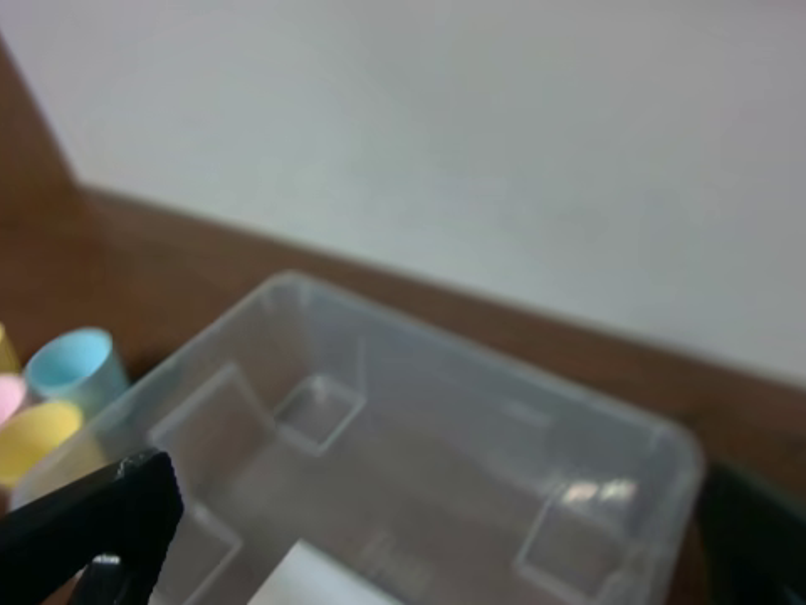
How far away does the white label sit from the point where this was shot?
(a) 0.432 m
(b) 0.216 m
(c) 0.305 m
(d) 0.611 m
a
Which way should the end effector shift to line up with the white label, left or right?
(a) left
(b) right
a
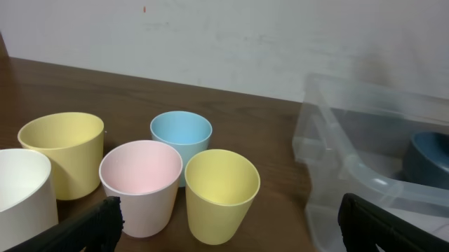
How far away does the blue bowl seen at [426, 157] sit from the point where this was shot?
(a) 0.076 m
(b) 0.160 m
(c) 0.338 m
c
Which way should the end effector shift to line up with the blue bowl seen at [426, 157], left or right?
(a) left
(b) right
b
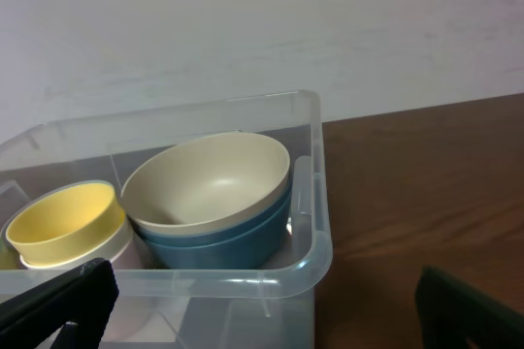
How far away does the blue cup seen at [241, 252] sit from the point where this was shot?
(a) 0.141 m
(b) 0.488 m
(c) 0.906 m
(d) 0.263 m
d
Which way should the end effector shift to line up with the blue cup seen at [241, 252], left or right?
(a) left
(b) right
a
